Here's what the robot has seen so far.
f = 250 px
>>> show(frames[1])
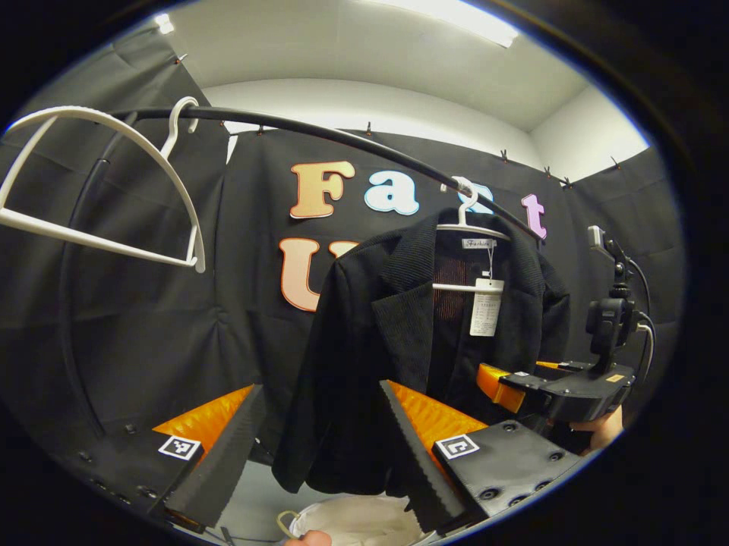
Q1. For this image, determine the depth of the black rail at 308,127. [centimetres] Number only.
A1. 21.6

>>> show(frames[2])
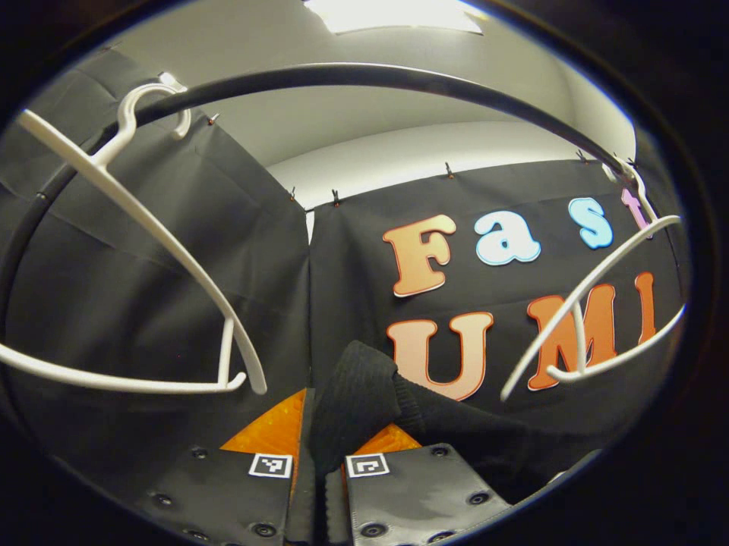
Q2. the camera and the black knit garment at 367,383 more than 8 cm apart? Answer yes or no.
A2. yes

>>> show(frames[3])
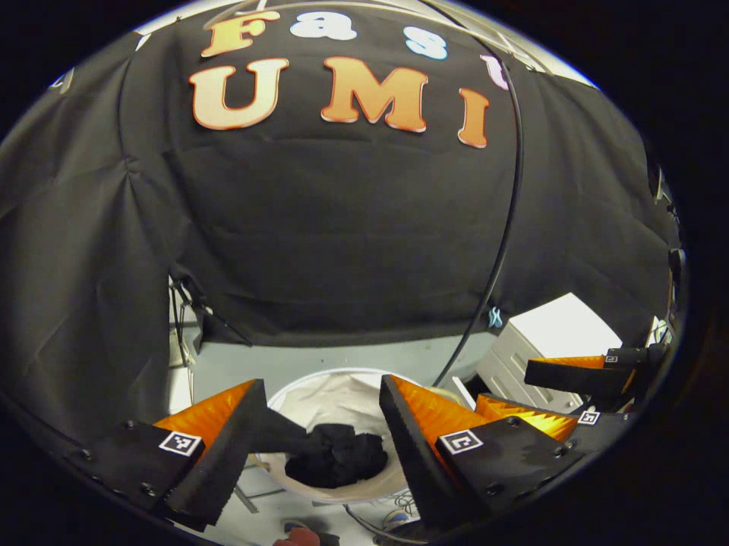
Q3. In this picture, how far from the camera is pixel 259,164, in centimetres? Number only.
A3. 56.5

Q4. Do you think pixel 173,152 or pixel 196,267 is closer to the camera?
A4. pixel 173,152

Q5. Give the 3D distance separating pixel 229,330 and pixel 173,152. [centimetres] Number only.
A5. 80.6

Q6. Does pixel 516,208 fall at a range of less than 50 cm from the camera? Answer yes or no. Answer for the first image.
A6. no

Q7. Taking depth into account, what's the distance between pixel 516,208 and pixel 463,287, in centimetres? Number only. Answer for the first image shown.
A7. 98.7

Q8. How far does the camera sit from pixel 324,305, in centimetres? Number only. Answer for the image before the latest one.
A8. 86.4

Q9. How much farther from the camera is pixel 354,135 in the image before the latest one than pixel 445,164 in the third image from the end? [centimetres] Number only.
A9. 35.3

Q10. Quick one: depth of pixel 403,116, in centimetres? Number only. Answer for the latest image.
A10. 57.6

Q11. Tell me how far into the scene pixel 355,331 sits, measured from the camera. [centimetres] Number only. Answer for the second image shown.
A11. 80.0

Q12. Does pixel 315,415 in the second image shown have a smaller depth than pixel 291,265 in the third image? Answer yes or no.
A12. yes

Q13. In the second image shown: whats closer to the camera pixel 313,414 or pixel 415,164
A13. pixel 313,414

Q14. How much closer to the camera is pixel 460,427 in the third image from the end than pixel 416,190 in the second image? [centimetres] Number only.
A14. 89.8

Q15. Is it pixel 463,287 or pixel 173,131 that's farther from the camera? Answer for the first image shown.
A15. pixel 463,287

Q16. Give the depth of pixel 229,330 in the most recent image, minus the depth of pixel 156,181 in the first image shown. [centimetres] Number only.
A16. 37.0

